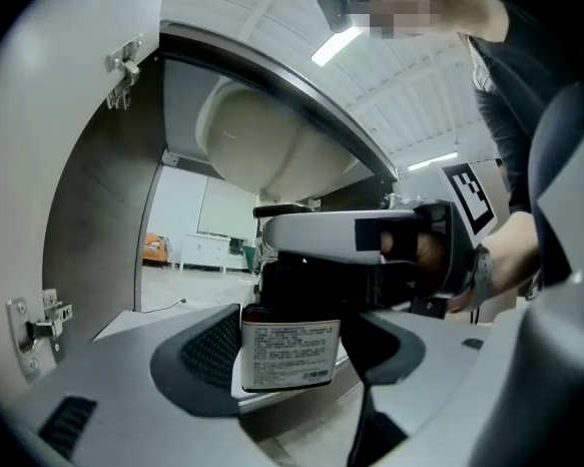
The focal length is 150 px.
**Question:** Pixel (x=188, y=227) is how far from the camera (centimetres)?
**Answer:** 321.5 centimetres.

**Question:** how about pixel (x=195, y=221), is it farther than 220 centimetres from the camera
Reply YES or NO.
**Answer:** YES.

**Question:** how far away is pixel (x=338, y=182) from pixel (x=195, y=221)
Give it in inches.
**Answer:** 146.6 inches.

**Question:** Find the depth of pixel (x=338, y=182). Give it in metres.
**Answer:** 0.654 metres.

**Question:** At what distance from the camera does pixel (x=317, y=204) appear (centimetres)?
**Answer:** 81.1 centimetres.

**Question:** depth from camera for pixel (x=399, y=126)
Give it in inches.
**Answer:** 87.5 inches.

